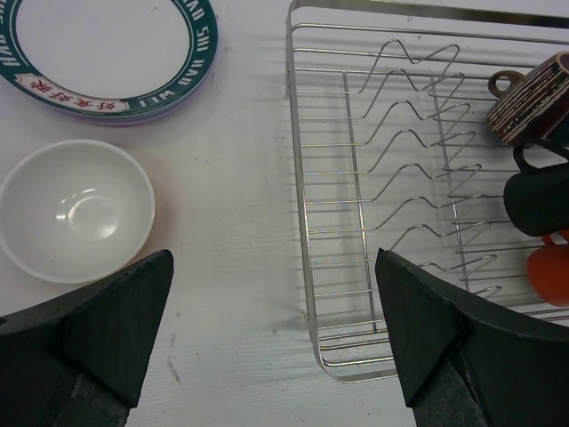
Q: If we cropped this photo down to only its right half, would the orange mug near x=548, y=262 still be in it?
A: yes
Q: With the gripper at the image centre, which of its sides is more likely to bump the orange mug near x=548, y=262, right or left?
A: right
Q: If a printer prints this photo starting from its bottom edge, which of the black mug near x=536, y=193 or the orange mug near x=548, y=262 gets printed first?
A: the orange mug
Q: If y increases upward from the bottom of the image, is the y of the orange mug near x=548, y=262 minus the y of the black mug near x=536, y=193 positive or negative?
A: negative
